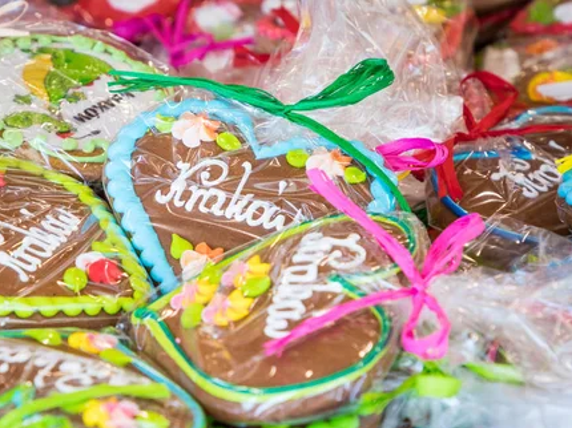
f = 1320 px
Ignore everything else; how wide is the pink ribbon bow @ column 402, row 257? About 7.8 cm, judging by the image.
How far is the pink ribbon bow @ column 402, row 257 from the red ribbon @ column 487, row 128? I'd say 17.4 cm.
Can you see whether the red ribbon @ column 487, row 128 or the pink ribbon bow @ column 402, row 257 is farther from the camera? The red ribbon is deeper.
